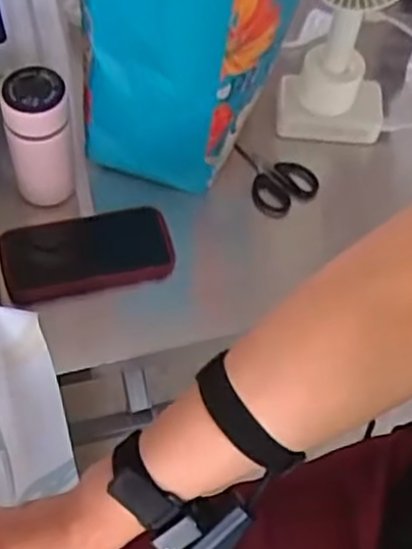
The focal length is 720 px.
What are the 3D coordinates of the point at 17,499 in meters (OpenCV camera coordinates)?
(-0.150, 0.179, 0.540)

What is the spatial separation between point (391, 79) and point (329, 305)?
67.6 centimetres

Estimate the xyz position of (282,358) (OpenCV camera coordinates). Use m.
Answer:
(0.041, 0.046, 0.389)

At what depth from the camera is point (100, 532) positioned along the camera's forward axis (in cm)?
41.2

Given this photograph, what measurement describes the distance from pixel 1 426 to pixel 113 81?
351 mm

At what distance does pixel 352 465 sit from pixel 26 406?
10.63 inches

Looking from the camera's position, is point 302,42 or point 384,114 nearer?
point 384,114

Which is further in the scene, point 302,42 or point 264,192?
point 302,42

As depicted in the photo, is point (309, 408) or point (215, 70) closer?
point (309, 408)

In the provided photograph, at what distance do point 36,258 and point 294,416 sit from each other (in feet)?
1.750

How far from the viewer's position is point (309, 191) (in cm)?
82.6

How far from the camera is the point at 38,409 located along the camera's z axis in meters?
0.589

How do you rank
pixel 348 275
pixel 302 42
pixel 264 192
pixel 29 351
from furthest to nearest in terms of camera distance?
1. pixel 302 42
2. pixel 264 192
3. pixel 29 351
4. pixel 348 275

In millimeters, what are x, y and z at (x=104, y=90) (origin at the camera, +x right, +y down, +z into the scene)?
(-103, -180, 743)

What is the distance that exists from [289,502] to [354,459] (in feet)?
0.185

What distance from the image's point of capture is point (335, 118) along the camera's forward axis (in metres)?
0.848

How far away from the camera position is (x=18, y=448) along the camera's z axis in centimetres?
56.5

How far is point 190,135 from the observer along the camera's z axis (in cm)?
76.8

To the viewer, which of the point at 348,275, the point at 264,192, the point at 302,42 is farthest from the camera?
the point at 302,42

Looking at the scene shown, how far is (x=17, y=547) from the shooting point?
1.360 feet

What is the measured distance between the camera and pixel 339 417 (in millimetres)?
394

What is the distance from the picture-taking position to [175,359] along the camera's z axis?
71.4 centimetres

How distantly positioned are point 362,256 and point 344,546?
238 mm
